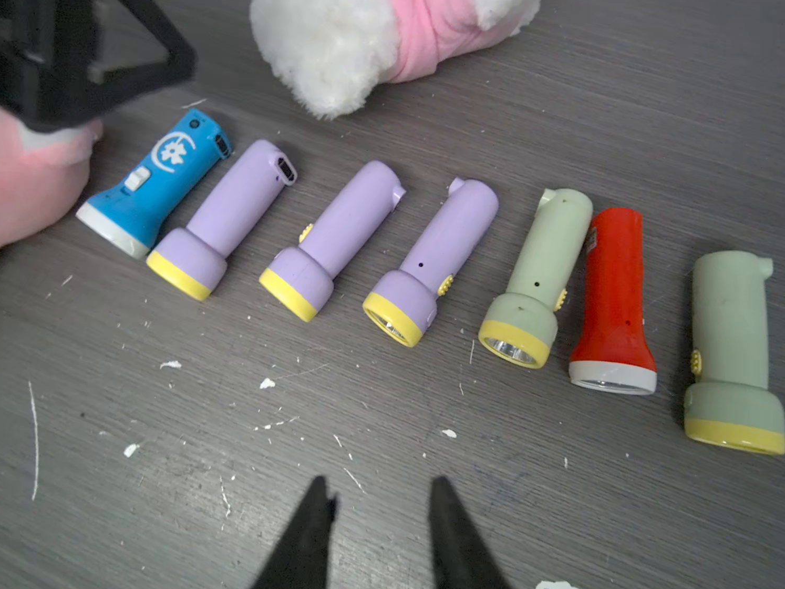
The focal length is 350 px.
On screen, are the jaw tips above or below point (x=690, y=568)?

above

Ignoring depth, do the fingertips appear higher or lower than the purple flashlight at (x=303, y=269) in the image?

lower

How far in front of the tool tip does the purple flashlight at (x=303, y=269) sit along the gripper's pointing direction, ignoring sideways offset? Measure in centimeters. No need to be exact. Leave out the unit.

15

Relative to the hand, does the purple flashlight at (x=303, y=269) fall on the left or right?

left

